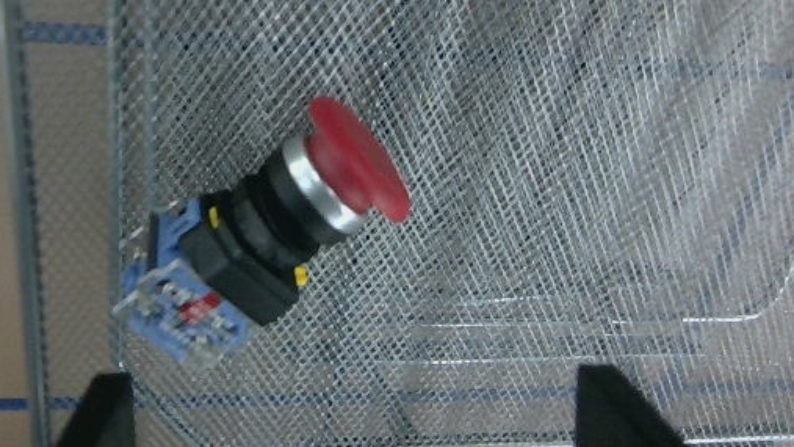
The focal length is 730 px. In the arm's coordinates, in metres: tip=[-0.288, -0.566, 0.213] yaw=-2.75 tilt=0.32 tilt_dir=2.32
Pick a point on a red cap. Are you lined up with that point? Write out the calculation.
Red cap: at (350, 160)
Spot straight below the gripper: (313, 244)
Error right in the picture ≈ 0.011 m
Error up in the picture ≈ 0.026 m
Picture right, in the arm's axes = (cos(yaw), sin(yaw)) = (cos(-2.75), sin(-2.75)) = (-0.924, -0.382)
Picture up, in the arm's axes = (-sin(yaw), cos(yaw)) = (0.382, -0.924)
Move = error right × picture right + error up × picture up = 0.011 × (-0.924, -0.382) + 0.026 × (0.382, -0.924) = (0.000, -0.028) m
Target = tip + move = (-0.288, -0.566) + (0.000, -0.028) = (-0.288, -0.594) m
Length of the move = √(0.000² + (-0.028)²) = 0.028 m
Lined up (within 0.02 m)? 0.028 ≥ 0.02, so no
